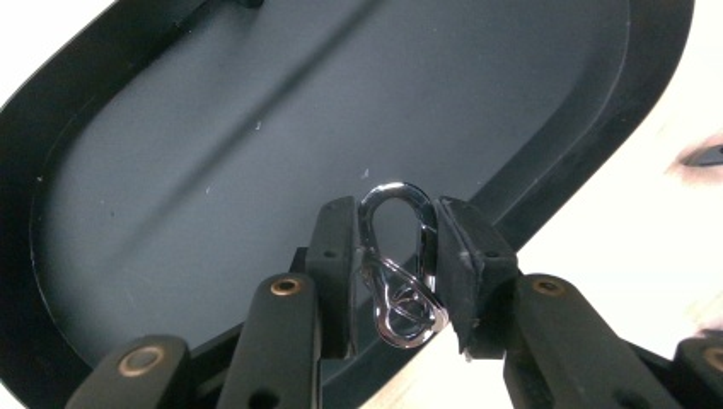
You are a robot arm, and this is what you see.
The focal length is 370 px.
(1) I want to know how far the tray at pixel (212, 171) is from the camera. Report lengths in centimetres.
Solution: 14.9 cm
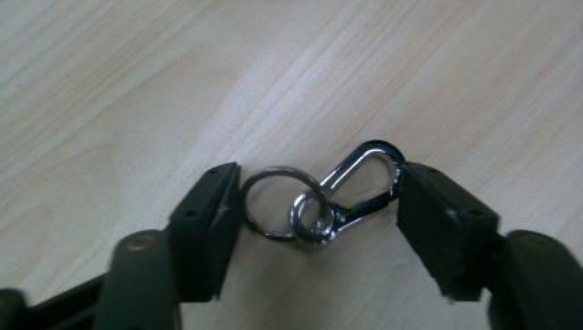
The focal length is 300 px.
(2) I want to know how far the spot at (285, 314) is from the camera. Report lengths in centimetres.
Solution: 10.8 cm
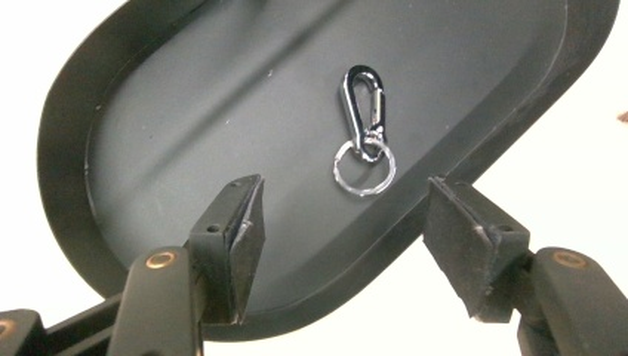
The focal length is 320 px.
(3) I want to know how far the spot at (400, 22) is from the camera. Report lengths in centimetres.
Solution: 17.4 cm
